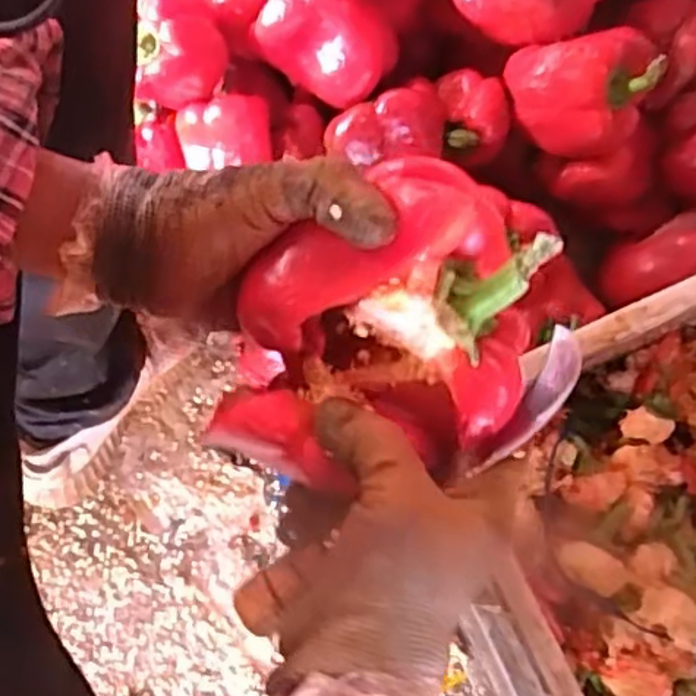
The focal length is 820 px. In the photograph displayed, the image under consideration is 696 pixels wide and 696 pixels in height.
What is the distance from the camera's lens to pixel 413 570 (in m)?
0.285

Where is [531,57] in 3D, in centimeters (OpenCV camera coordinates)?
(14.1, -22.7, 66.1)

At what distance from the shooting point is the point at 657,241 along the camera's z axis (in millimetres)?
725

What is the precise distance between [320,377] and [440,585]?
0.324 ft

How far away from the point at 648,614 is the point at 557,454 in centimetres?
13.6

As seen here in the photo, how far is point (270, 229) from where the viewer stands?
0.317 metres

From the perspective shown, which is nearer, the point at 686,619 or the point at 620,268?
the point at 686,619

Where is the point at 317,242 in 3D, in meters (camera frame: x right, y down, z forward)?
(-0.012, -0.040, 0.315)

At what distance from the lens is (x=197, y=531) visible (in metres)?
0.733

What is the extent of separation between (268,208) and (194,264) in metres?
0.041

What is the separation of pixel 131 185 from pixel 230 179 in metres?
0.044

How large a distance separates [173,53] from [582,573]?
0.514 m

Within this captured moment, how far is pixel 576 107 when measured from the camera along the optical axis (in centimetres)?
65.6

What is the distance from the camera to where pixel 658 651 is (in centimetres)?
65.7

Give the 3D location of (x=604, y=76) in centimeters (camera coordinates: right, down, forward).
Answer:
(19.1, -20.4, 64.2)

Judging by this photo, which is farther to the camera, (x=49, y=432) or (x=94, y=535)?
(x=94, y=535)

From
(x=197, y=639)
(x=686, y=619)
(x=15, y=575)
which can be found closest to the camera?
(x=15, y=575)

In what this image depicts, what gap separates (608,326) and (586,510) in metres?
0.249

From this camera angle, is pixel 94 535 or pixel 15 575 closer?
pixel 15 575

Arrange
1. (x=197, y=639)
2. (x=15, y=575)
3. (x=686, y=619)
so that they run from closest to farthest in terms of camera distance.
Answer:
(x=15, y=575), (x=686, y=619), (x=197, y=639)

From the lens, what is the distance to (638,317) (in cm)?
49.8

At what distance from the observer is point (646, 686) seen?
2.119 feet

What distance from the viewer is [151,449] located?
2.463ft
